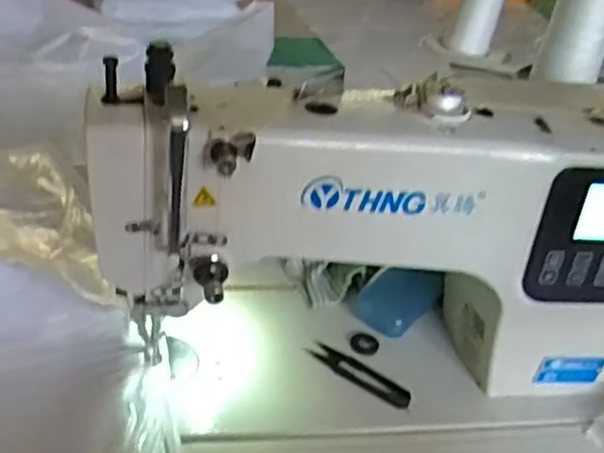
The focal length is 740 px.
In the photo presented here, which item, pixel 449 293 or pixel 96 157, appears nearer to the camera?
pixel 96 157

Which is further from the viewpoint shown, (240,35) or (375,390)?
(240,35)

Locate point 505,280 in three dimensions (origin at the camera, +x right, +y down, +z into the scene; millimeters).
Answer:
(148, 40, 551)

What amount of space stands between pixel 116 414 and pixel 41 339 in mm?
95

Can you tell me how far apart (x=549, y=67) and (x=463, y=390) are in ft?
1.616

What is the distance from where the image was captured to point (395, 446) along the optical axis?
0.569m

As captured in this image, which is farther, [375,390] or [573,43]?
[573,43]

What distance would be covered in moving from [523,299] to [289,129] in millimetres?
222

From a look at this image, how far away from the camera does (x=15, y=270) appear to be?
59.6 cm

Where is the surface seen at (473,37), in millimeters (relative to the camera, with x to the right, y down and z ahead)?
(220, -242, 1007)

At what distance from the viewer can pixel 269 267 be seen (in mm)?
723

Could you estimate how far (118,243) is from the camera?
1.633 feet

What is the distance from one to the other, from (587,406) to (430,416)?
13.8cm

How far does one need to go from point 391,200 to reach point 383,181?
0.051 feet

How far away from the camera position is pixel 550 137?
0.521m

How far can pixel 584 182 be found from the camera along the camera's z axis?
20.10 inches

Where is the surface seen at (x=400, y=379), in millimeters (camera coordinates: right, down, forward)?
(82, 128, 616)

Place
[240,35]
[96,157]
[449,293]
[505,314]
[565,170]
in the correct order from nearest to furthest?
[96,157], [565,170], [505,314], [449,293], [240,35]

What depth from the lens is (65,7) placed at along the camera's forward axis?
1923 millimetres

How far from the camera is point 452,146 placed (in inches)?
19.55

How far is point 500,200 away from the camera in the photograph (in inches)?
20.30

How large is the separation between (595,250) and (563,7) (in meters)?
0.471

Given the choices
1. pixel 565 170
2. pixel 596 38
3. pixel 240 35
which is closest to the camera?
pixel 565 170
